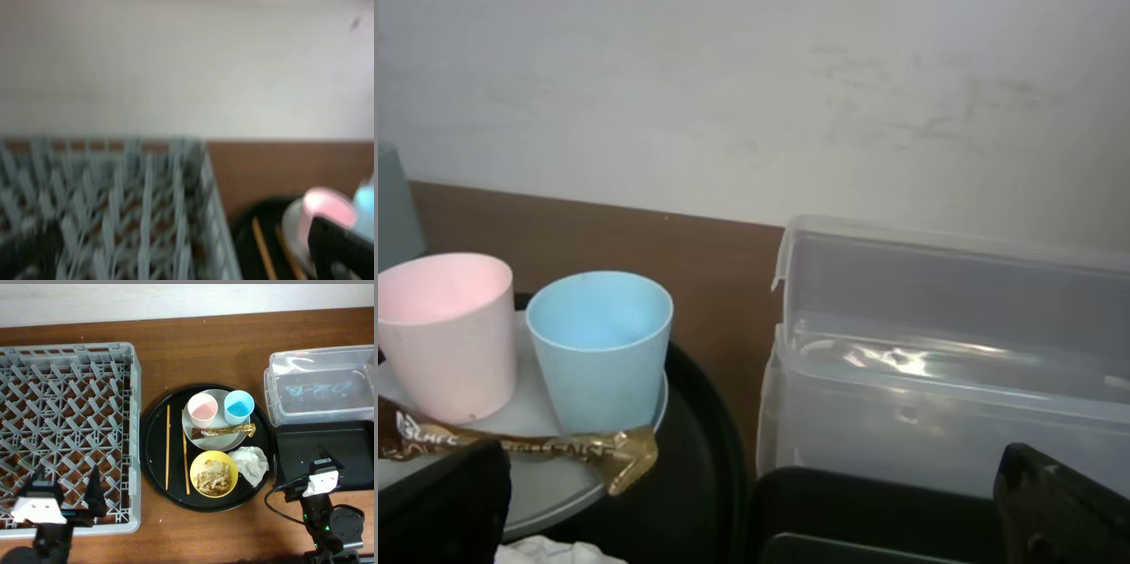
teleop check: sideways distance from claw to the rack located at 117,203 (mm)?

left by 121 mm

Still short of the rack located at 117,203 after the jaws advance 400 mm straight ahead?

no

